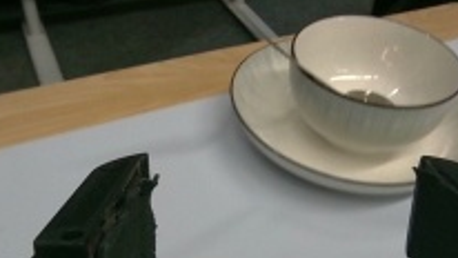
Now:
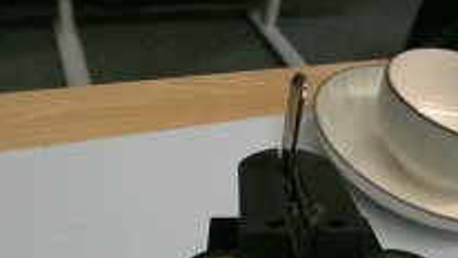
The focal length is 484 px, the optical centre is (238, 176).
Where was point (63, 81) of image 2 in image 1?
[36, 82]
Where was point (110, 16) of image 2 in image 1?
[77, 12]
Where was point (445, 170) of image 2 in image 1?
[354, 135]
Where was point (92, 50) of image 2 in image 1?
[62, 48]
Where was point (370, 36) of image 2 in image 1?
[342, 2]
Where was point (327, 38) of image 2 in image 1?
[299, 9]
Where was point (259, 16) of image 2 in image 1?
out of view
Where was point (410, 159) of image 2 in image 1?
[322, 127]
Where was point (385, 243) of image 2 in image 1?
[304, 212]
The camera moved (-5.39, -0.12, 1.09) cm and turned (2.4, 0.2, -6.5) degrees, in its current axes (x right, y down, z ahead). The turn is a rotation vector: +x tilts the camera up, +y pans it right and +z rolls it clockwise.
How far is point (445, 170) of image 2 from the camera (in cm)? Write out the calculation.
Match in image 1: (354, 135)
Lens distortion: small
With the camera's turn undone = (354, 135) rotated by (-2.4, -0.2, 6.5) degrees = (355, 169)
Shift in x = 355 − 445 = -90 px
Pixels from centre = 355 − 238 = 117 px
Depth = (focal length × move right − pixels from centre × move ahead) / shift = (484 × (-5.39) − 117 × 1.09) / (-90) = (-2608.76 − 127.53) / (-90) = -2736.29 / (-90) = 30.4 cm
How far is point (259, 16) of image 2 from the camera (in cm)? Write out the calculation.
Match in image 1: out of view, so can't triangulate
Depth ≈ 195.9 cm
